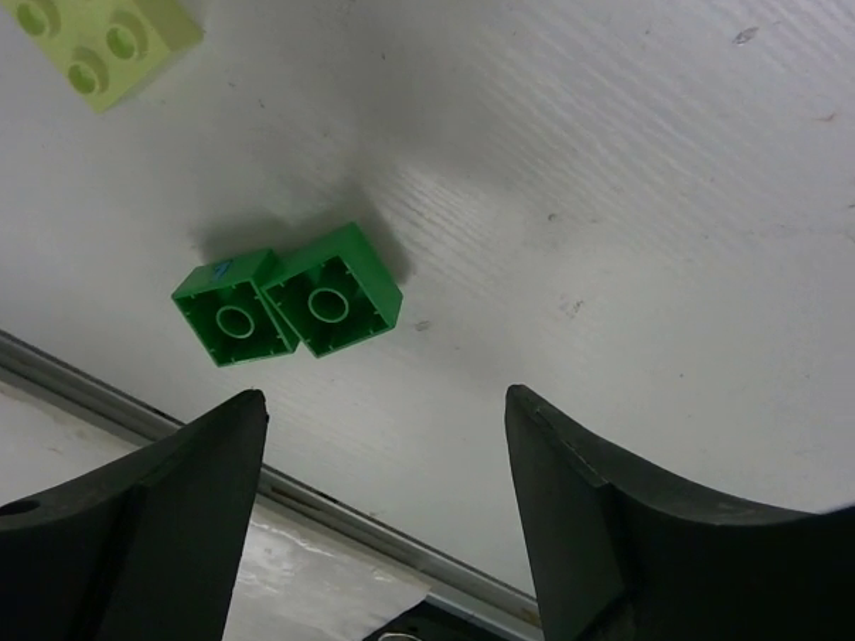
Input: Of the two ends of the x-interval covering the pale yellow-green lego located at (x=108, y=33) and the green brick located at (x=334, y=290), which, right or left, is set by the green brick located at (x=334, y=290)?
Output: right
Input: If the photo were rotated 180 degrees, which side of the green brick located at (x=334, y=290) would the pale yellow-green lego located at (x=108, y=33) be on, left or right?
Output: right
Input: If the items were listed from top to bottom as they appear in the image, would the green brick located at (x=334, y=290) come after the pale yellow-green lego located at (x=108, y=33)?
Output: yes
